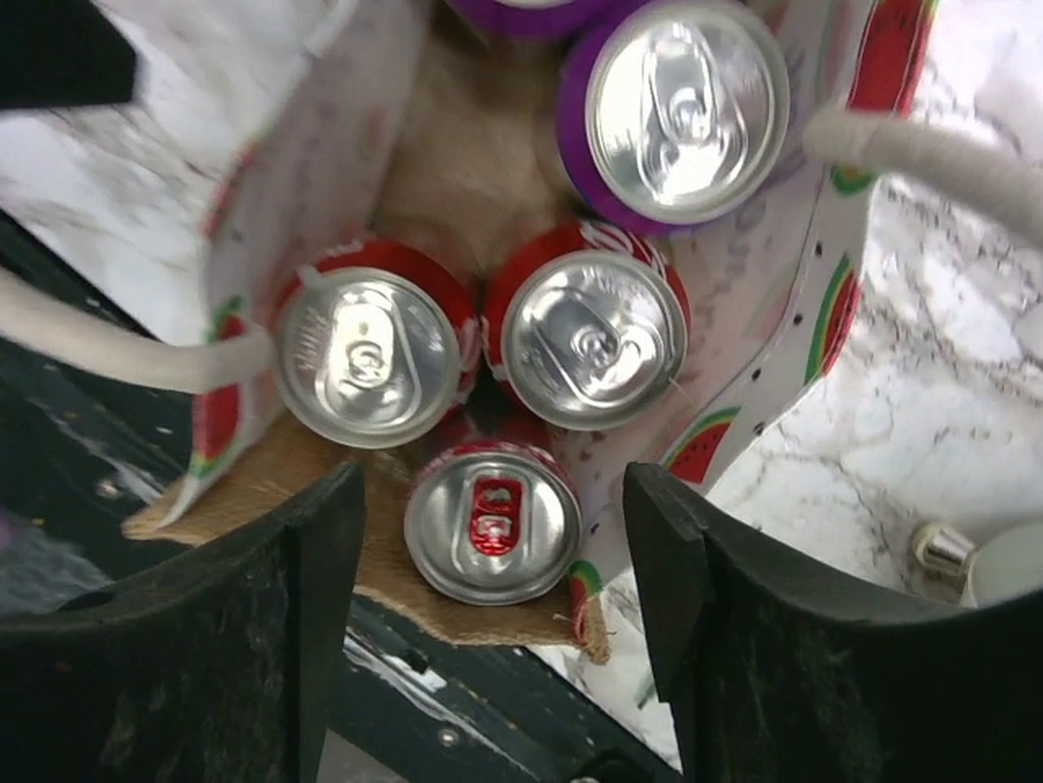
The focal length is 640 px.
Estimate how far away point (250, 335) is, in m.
0.167
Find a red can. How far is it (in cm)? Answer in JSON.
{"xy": [378, 318], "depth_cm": 18.1}
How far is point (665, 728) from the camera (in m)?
0.398
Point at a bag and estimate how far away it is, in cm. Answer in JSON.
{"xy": [385, 113], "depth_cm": 24.1}
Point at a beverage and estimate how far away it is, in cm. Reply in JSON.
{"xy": [584, 317], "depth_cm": 18.3}
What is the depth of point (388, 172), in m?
0.272
